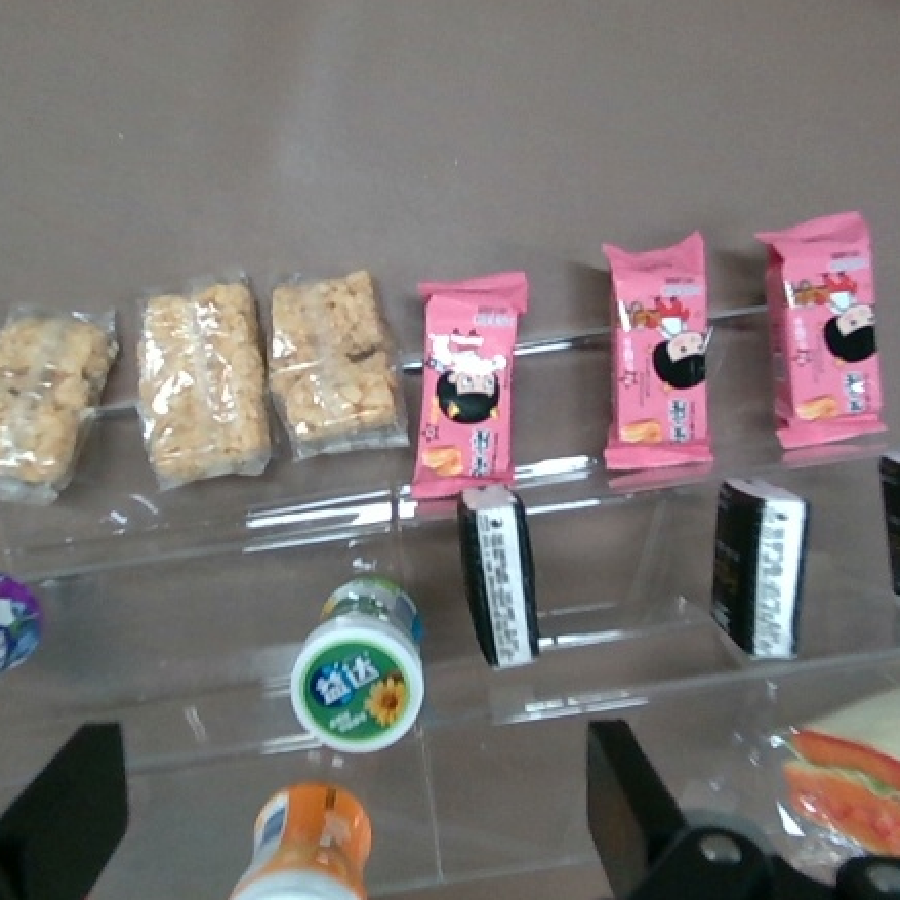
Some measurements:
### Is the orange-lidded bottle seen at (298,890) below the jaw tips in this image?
Yes

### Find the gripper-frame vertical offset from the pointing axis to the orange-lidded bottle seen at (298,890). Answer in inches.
Down by 4.4 inches

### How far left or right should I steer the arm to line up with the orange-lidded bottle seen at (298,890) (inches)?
Left by 1.2 inches

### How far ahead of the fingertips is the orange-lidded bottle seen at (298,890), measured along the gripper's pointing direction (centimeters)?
10.4 centimeters

